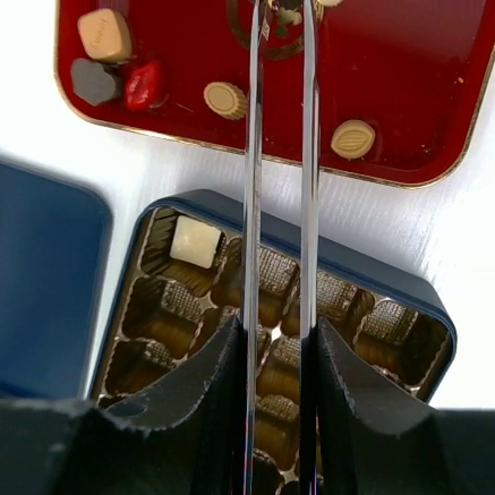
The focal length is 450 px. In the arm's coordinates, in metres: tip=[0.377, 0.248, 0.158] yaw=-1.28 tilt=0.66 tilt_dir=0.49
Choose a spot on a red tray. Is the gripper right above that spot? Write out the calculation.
Red tray: pixel (409, 79)
Where the gripper would land: (313, 250)
Error right in the picture ≈ 0.052 m
Error up in the picture ≈ 0.100 m
Picture right, in the arm's axes = (cos(yaw), sin(yaw)) = (cos(-1.28), sin(-1.28)) = (0.287, -0.958)
Picture up, in the arm's axes = (-sin(yaw), cos(yaw)) = (0.958, 0.287)
Move = error right × picture right + error up × picture up = 0.052 × (0.287, -0.958) + 0.100 × (0.958, 0.287) = (0.111, -0.021) m
Goal = tip + move = (0.377, 0.248) + (0.111, -0.021) = (0.488, 0.227) m
Distance to move = √(0.111² + (-0.021)²) = 0.113 m
Lined up (within 0.02 m)? 0.113 ≥ 0.02, so no
